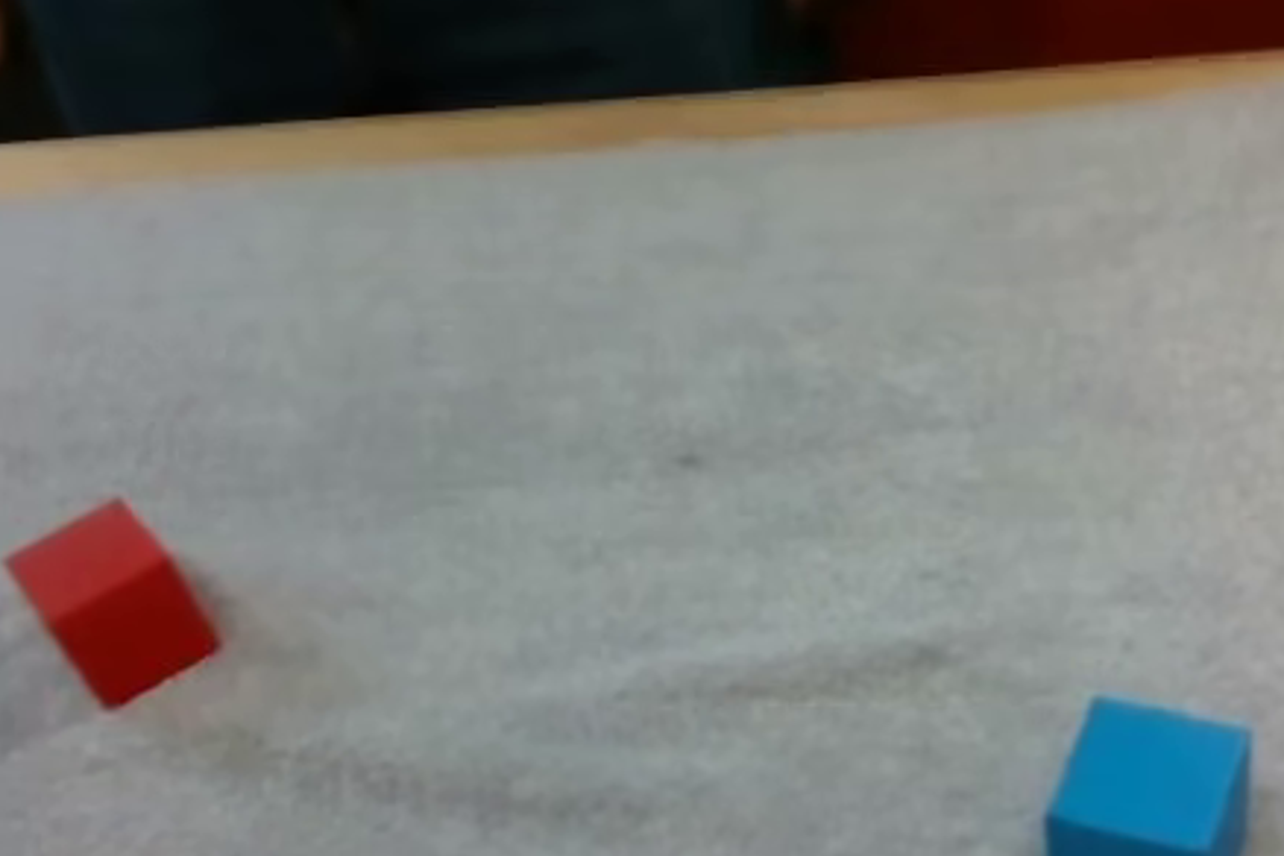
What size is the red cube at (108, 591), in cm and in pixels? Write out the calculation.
Physical size: about 5.5 cm
Edge pixels: (64, 525), (166, 679)
Size in pixels = sqrt((166 - 64)^2 + (679 - 525)^2) = 185 px
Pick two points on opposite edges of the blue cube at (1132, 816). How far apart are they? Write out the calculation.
Physical size: about 5.0 cm
Edge pixels: (1053, 798), (1244, 843)
Size in pixels = sqrt((1244 - 1053)^2 + (843 - 798)^2) = 196 px
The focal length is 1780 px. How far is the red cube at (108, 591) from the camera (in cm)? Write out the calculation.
Distance = focal length * physical size / size in pixels = 1780 * 5.5 / 185 = 52.9 cm
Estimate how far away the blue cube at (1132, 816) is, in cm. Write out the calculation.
Distance = focal length * physical size / size in pixels = 1780 * 5.0 / 196 = 45.4 cm
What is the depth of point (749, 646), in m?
0.53
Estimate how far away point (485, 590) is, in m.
0.56
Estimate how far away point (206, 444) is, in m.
0.63
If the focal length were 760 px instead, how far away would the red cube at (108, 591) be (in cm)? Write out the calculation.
Distance = focal length * physical size / size in pixels = 760 * 5.5 / 185 = 22.6 cm
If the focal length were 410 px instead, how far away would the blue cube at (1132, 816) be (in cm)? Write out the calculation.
Distance = focal length * physical size / size in pixels = 410 * 5.0 / 196 = 10.5 cm
